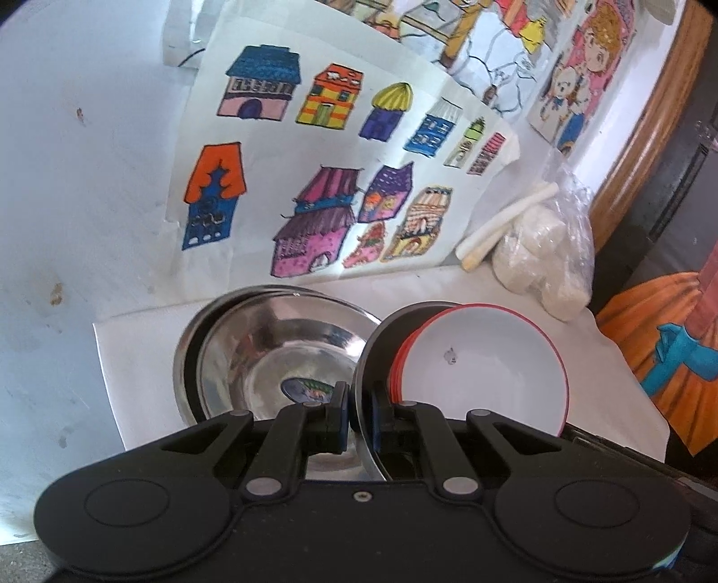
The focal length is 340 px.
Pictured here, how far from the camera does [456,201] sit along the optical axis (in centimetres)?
38.6

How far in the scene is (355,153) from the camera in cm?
24.4

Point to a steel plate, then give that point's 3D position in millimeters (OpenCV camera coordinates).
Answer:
[374,341], at (6, 15, 154)

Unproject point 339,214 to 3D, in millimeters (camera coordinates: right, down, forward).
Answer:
(-20, -83, 286)

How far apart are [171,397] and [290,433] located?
0.488 ft

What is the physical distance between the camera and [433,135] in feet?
0.911

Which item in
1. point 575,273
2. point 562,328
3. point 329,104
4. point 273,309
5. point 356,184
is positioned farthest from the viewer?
point 562,328

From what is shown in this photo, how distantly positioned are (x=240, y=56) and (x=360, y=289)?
0.249 meters

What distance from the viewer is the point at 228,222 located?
0.726 ft

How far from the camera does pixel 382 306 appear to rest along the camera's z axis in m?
0.343

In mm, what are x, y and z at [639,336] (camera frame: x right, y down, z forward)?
(764, 76, 689)

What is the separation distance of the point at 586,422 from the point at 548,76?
0.442m

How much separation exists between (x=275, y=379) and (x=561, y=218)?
18.31 inches

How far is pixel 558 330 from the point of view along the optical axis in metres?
0.488

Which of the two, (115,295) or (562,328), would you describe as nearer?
(115,295)

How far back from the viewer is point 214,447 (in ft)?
0.230

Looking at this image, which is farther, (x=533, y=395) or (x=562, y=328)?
(x=562, y=328)

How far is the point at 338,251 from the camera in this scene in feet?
1.063
